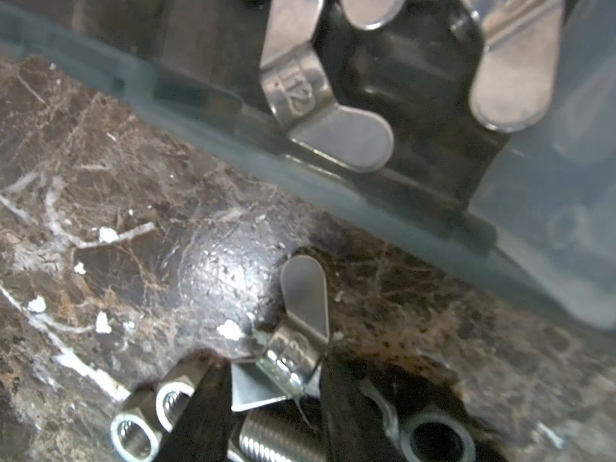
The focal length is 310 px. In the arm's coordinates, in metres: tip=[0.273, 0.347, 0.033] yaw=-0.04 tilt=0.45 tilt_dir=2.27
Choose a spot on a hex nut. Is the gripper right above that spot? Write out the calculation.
Hex nut: at (135, 431)
Going straight down, the gripper lands at: (281, 357)
Error right in the picture ≈ -0.066 m
Error up in the picture ≈ -0.049 m
Picture right, in the arm's axes = (cos(yaw), sin(yaw)) = (cos(-0.04), sin(-0.04)) = (0.999, -0.040)
Picture up, in the arm's axes = (-sin(yaw), cos(yaw)) = (0.040, 0.999)
Move = error right · picture right + error up · picture up = -0.066 · (0.999, -0.040) + (-0.049) · (0.040, 0.999) = (-0.068, -0.046) m
Goal = tip + move = (0.273, 0.347) + (-0.068, -0.046) = (0.205, 0.301) m
Length of the move = √((-0.068)² + (-0.046)²) = 0.082 m
Lined up (within 0.02 m)? 0.082 ≥ 0.02, so no
